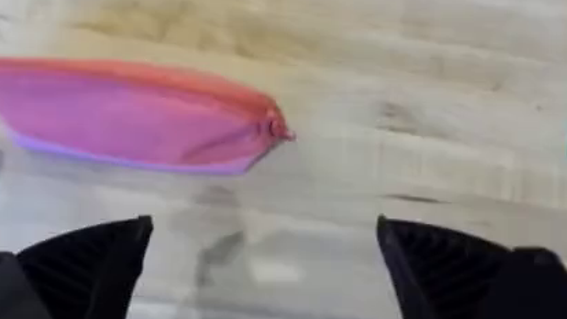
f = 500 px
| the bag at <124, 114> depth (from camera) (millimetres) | 363 |
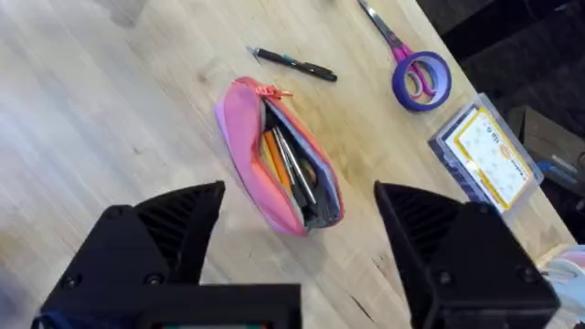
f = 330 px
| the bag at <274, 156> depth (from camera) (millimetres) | 447 |
